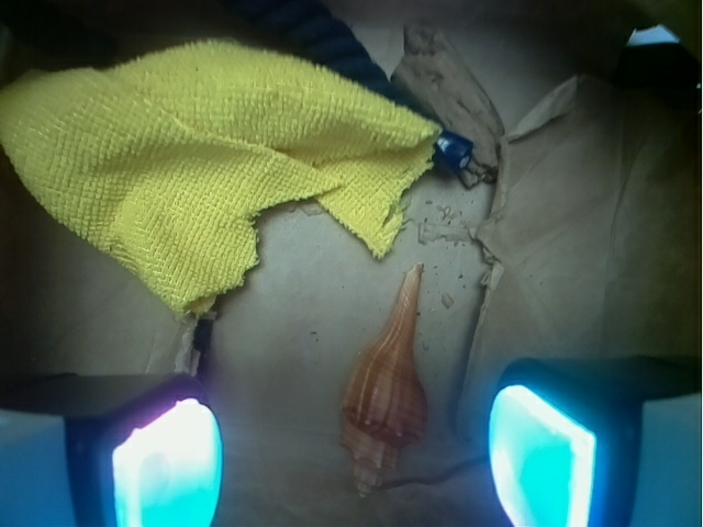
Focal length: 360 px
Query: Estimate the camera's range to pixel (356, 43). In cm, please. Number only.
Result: 12.7
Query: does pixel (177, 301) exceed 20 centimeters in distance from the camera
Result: no
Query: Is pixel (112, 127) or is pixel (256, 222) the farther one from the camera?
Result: pixel (256, 222)
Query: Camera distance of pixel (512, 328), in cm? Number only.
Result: 13.9
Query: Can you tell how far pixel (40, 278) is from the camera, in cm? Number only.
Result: 14.0
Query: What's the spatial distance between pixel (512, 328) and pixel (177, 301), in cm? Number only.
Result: 12.3
